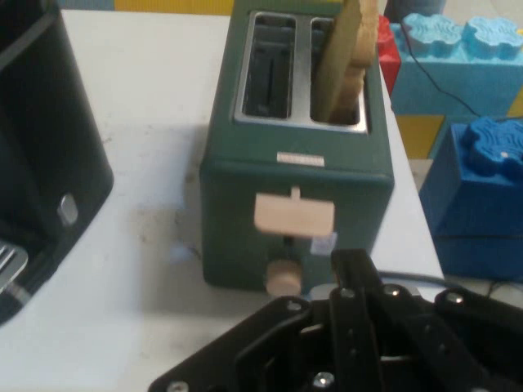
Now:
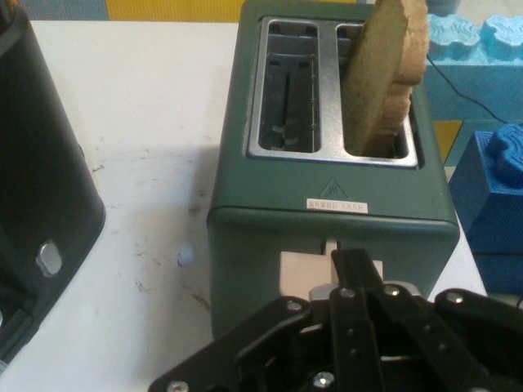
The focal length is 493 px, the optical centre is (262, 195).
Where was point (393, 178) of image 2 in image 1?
[346, 140]
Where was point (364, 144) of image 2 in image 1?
[328, 116]
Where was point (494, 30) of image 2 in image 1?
[475, 30]
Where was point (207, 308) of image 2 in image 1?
[199, 258]
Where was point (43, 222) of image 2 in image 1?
[64, 178]
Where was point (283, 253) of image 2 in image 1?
[257, 195]
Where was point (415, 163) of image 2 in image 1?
[365, 130]
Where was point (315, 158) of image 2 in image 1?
[286, 123]
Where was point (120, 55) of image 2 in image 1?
[126, 43]
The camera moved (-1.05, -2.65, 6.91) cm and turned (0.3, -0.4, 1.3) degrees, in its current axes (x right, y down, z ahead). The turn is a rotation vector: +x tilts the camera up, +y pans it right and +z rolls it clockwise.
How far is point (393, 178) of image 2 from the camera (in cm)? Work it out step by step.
Same point in image 1: (346, 140)
Lens distortion: small
Without the rotation = (346, 140) rotated by (-0.3, 0.4, -1.3) degrees = (348, 141)
Parallax in x = 348 − 393 = -45 px
Pixels from centre = 348 − 262 = 86 px
Depth = (focal length × move right − pixels from centre × move ahead) ÷ parallax = (493 × (-1.05) − 86 × 6.91) ÷ (-45) = (-517.65 − 594.26) ÷ (-45) = -1111.91 ÷ (-45) = 24.7 cm
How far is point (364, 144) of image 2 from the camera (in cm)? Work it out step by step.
Same point in image 1: (328, 116)
Lens distortion: small
Without the rotation = (328, 116) rotated by (-0.3, 0.4, -1.3) degrees = (330, 117)
Parallax in x = 330 − 364 = -34 px
Pixels from centre = 330 − 262 = 68 px
Depth = (focal length × move right − pixels from centre × move ahead) ÷ parallax = (493 × (-1.05) − 68 × 6.91) ÷ (-34) = (-517.65 − 469.88) ÷ (-34) = -987.53 ÷ (-34) = 29.0 cm
